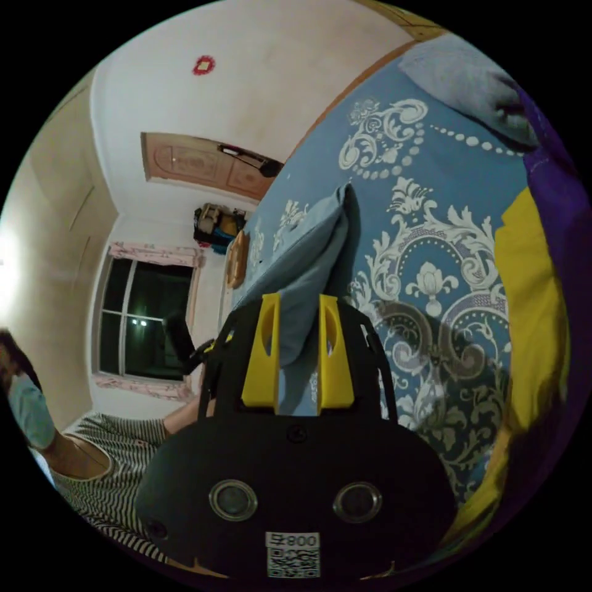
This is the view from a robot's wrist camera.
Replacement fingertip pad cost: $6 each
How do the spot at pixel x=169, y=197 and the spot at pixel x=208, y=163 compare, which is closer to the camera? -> spot at pixel x=208, y=163
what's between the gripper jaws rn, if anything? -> Blue-grey fabric
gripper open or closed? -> Open
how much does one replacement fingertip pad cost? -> One replacement fingertip pad costs $6.
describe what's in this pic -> A fisheye view of a bedroom shows a black and yellow gripper over a bed with a blue and white patterned sheet, with a person in a striped top at the left and a window and door beyond.
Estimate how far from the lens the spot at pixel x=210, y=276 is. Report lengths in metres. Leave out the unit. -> 3.46
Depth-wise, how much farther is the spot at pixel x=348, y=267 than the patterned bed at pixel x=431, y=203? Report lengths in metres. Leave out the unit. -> 0.14
